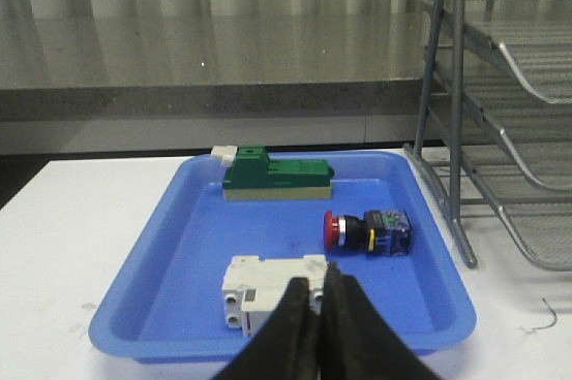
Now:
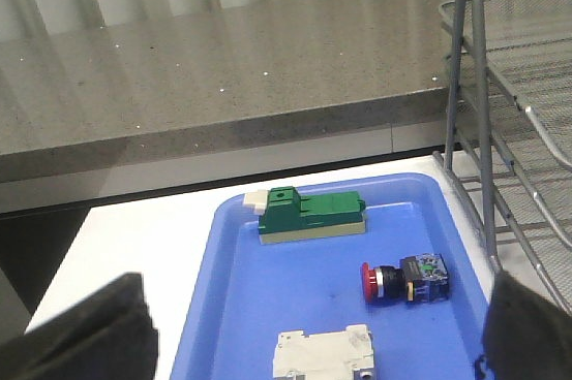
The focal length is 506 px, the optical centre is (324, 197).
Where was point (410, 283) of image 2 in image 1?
[372, 230]
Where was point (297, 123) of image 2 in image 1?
[274, 96]
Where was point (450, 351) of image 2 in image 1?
[407, 294]
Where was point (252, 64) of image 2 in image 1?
[236, 51]
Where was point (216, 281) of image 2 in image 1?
[173, 220]
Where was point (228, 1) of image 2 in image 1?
[219, 11]
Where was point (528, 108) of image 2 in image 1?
[501, 45]
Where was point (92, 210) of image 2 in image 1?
[52, 161]
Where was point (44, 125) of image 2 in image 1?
[15, 74]
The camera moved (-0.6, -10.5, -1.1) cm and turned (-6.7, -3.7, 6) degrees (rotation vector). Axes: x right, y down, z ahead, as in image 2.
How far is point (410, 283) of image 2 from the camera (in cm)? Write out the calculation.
Same point in image 1: (372, 230)
Lens distortion: small
With the camera's turn undone = (372, 230) rotated by (6.7, 3.7, -6) degrees = (405, 164)
Parallax in y = 164 - 283 = -119 px
Pixels from centre = 164 - 197 = -33 px
Depth = (focal length * move down - pixels from centre * move ahead) / parallax = (506 * (-10.5) - (-33) * (-1.1)) / (-119) = (-5313 - 36.3) / (-119) = -5349.3 / (-119) = 45.0 cm
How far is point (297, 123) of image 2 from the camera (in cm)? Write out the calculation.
Same point in image 1: (274, 96)
Lens distortion: small
With the camera's turn undone = (274, 96) rotated by (6.7, 3.7, -6) degrees = (292, 38)
Parallax in y = 38 - 123 = -85 px
Pixels from centre = 38 - 197 = -159 px
Depth = (focal length * move down - pixels from centre * move ahead) / parallax = (506 * (-10.5) - (-159) * (-1.1)) / (-85) = (-5313 - 174.9) / (-85) = -5487.9 / (-85) = 64.6 cm
